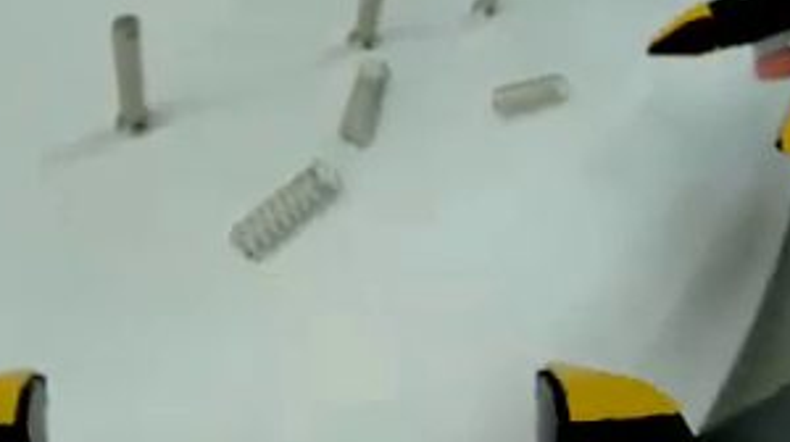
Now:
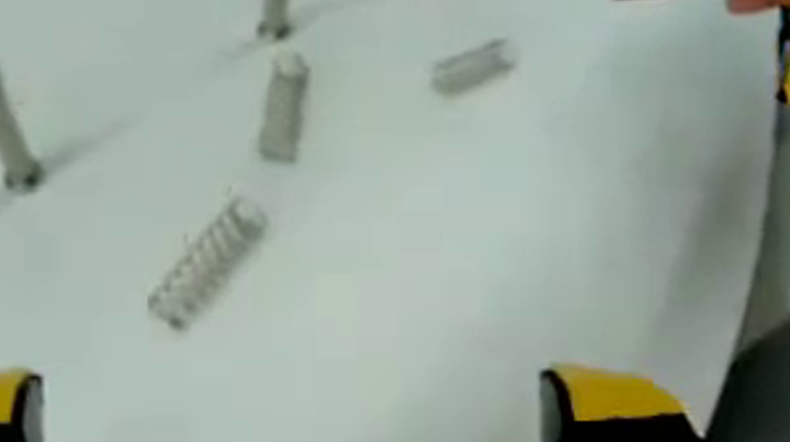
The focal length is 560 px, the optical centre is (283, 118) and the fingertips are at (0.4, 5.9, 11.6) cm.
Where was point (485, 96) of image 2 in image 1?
[539, 121]
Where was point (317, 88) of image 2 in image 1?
[395, 92]
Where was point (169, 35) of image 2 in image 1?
[273, 30]
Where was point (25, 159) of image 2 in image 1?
[139, 106]
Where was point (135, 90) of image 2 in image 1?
[239, 70]
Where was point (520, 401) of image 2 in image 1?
[525, 398]
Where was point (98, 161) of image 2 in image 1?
[201, 123]
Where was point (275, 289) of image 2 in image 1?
[340, 243]
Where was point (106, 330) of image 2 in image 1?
[192, 253]
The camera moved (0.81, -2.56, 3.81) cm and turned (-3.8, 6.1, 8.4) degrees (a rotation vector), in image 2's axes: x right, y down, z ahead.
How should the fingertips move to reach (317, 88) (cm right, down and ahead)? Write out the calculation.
In image 1: (395, 92)
Lens distortion: small
With the camera's turn undone = (395, 92) rotated by (3.8, -6.1, -8.4) degrees = (327, 44)
Parallax in y = 44 - 88 = -44 px
Pixels from centre = 44 - 118 = -74 px
Depth = (focal length * move down - pixels from centre * move ahead) / parallax = (560 * (-2.56) - (-74) * 3.81) / (-44) = (-1433.6 - (-281.94)) / (-44) = -1151.66 / (-44) = 26.2 cm
Right of the camera = (x - centre x) * depth / focal length = (317 - 283) * 26.2 / 560 = 1.6 cm
Down from the camera = (y - centre y) * depth / focal length = (88 - 118) * 26.2 / 560 = -1.4 cm
Offset = (right, down, depth) - fingertips = (1.6, -1.4, 26.2) - (0.4, 5.9, 11.6) = (1.2, -7.3, 14.6) cm
Would closing now pinch that exact spot? no
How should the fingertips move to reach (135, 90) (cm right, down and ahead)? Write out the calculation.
In image 1: (239, 70)
Lens distortion: small
With the camera's turn undone = (239, 70) rotated by (3.8, -6.1, -8.4) degrees = (168, 43)
Parallax in y = 43 - 90 = -47 px
Pixels from centre = 43 - 118 = -75 px
Depth = (focal length * move down - pixels from centre * move ahead) / parallax = (560 * (-2.56) - (-75) * 3.81) / (-47) = (-1433.6 - (-285.75)) / (-47) = -1147.85 / (-47) = 24.4 cm
Right of the camera ≈ -6.6 cm
Down from the camera ≈ -1.2 cm
Offset = (right, down, depth) - fingertips = (-6.6, -1.2, 24.4) - (0.4, 5.9, 11.6) = (-7.0, -7.1, 12.8) cm
Would closing now pinch that exact spot? no
